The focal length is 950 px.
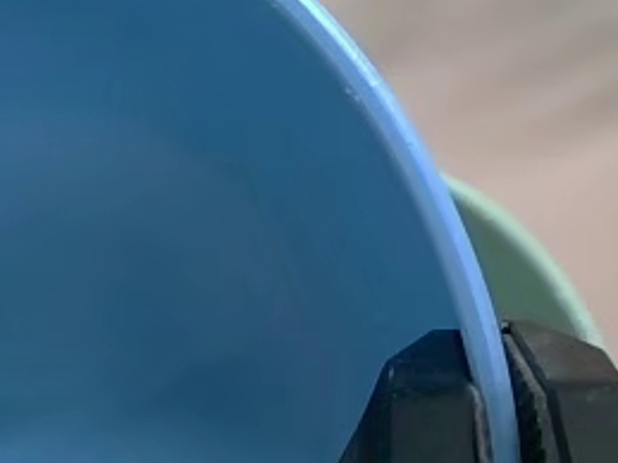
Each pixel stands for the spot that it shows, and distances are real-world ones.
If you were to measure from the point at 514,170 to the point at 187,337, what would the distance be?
0.546 ft

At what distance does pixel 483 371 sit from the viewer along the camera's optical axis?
7.7 centimetres

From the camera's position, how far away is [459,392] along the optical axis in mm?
75

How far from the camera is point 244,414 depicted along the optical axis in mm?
123

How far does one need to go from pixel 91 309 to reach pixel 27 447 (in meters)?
0.03

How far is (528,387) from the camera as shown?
0.08m

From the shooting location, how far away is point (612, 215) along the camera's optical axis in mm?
251

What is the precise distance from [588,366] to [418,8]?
0.838 ft

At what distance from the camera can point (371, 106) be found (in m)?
0.08

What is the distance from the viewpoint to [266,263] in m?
0.12

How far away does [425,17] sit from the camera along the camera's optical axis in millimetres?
316

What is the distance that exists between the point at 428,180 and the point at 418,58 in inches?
9.30

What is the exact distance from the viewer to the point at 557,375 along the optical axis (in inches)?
2.99

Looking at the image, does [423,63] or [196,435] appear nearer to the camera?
[196,435]

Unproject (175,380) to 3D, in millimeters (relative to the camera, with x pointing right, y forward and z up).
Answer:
(-18, 128, -20)

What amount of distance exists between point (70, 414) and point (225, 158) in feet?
0.16

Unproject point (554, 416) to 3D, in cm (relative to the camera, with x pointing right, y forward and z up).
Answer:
(1.9, 7.2, -1.5)

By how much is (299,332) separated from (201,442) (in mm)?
24

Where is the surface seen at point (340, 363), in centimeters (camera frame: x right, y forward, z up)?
(0.4, 11.2, -1.6)
